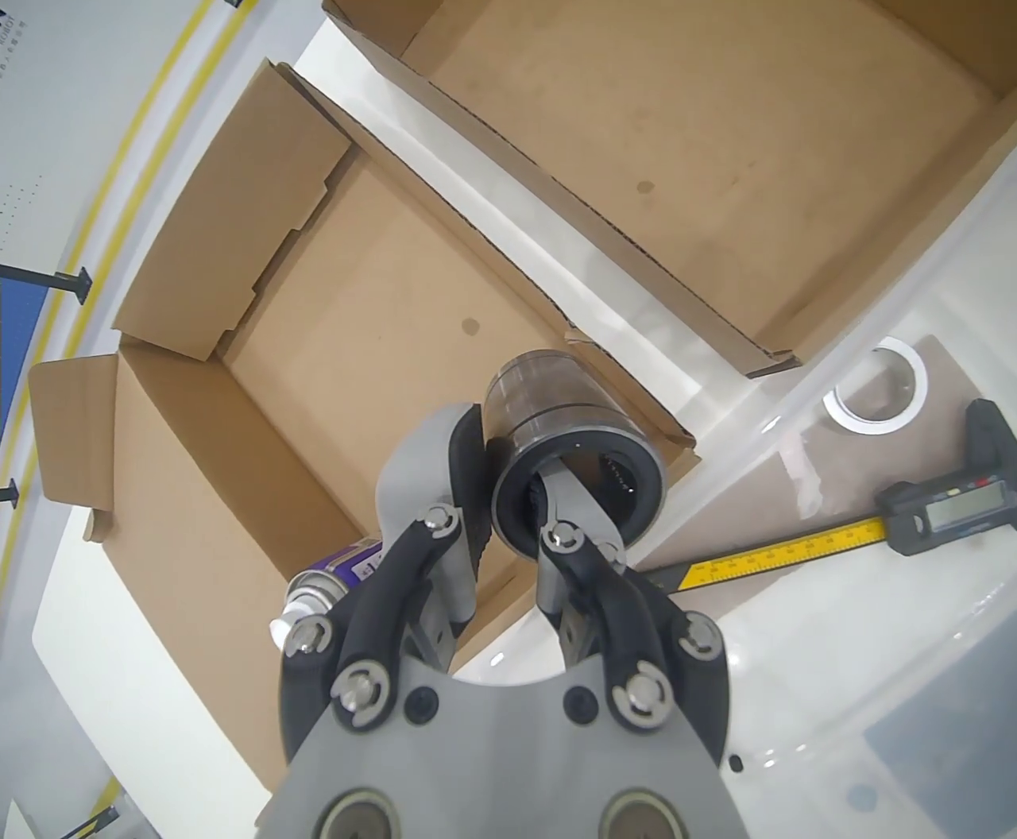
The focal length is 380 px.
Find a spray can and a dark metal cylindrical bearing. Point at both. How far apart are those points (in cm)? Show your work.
Spray can: at (315, 589), depth ≈ 17.2 cm
Dark metal cylindrical bearing: at (545, 409), depth ≈ 12.0 cm
Offset across the image ≈ 12.7 cm
Depth offset = 17.2 - 12.0 = 5.2 cm
Total distance = √(offset across the image² + depth offset²) = √(12.7² + 5.2²) = 13.7 cm
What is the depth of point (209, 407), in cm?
27.1
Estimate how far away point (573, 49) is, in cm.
21.6
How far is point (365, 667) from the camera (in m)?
0.06
